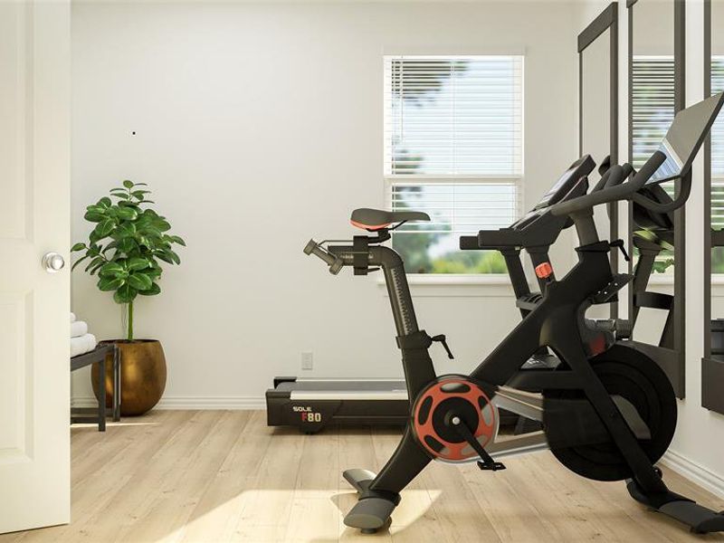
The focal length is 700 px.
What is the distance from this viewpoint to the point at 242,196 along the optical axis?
15.5ft

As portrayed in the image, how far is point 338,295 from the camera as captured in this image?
4.70m

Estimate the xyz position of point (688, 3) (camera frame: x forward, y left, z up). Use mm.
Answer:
(3138, -1445, 1190)

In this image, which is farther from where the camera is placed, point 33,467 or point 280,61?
point 280,61

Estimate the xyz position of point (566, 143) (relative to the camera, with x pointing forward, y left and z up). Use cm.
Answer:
(475, -138, 86)

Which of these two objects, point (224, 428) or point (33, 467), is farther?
point (224, 428)

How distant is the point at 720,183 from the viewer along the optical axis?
2.81 metres

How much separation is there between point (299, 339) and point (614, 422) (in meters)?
2.60

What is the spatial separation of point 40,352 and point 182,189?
8.26 ft

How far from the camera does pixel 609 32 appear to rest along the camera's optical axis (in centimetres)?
403

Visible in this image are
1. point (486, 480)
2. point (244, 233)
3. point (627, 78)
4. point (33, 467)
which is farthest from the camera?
point (244, 233)

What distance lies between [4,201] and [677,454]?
9.92ft

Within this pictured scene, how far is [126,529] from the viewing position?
236 centimetres

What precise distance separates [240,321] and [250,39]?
1926 mm

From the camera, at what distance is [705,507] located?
8.65 ft

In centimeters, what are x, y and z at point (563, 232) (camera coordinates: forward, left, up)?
(469, -134, 26)

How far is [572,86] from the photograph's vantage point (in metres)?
4.74

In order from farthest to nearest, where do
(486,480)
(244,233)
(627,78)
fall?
(244,233)
(627,78)
(486,480)

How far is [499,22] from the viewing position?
4760mm

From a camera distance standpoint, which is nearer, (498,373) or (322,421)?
(498,373)

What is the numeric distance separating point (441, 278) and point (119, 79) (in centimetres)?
258

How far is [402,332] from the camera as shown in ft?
8.18

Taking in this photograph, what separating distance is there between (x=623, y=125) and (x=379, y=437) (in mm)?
2185
